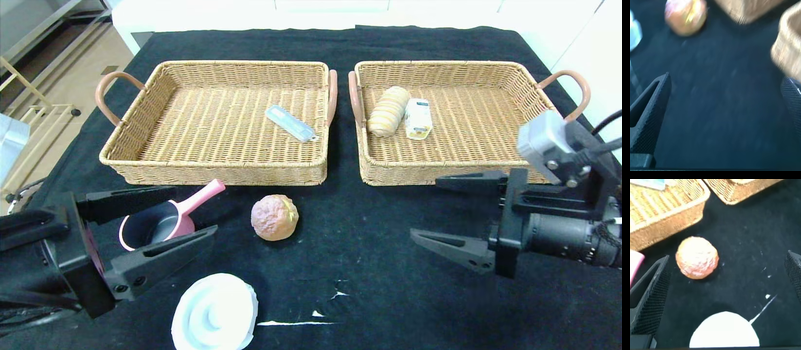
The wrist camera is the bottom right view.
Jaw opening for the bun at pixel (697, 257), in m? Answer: About 0.074 m.
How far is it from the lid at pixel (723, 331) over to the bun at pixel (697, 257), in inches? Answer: About 4.7 in.
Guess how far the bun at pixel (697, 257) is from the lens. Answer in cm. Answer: About 24.7 cm.
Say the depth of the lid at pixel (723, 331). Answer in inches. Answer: About 8.9 in.
